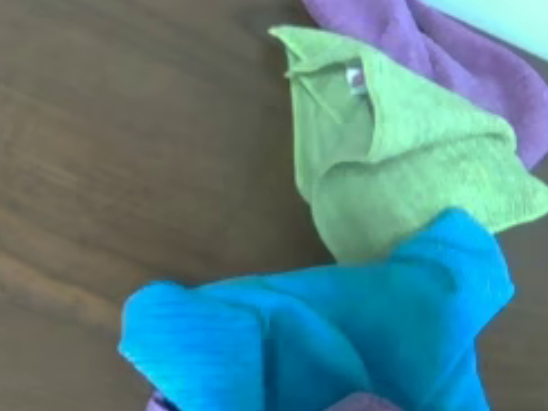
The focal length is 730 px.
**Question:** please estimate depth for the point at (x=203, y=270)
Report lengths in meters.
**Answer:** 0.43

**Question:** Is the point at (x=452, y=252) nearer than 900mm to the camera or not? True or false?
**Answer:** true

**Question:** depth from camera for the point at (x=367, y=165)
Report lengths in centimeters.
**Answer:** 46

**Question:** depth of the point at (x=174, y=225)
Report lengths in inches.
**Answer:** 17

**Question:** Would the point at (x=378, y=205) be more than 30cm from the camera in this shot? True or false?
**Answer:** true

